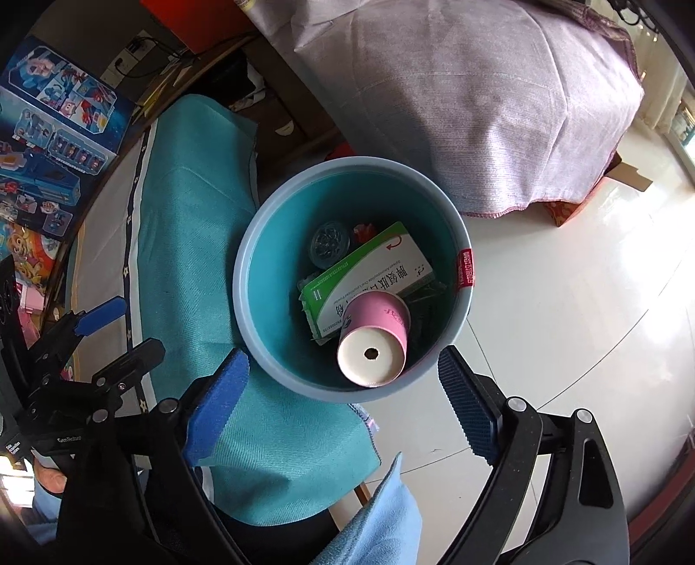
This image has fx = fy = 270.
Tell me whether pixel 417,375 is closer to the camera than pixel 274,69. True or false? -> true
Tell me whether pixel 341,173 is closer to the camera than pixel 349,254. True or false? -> true
How distant is pixel 409,369 from pixel 349,254? Report lengths in centimetres. Leave out the unit. -> 15
How far is pixel 534,88 from where the picture was taken? Report lengths in centimetres. Leave out the unit. -> 16
What's the camera's distance to pixel 409,369? Report lengths in centimetres. Leave out the unit. -> 20
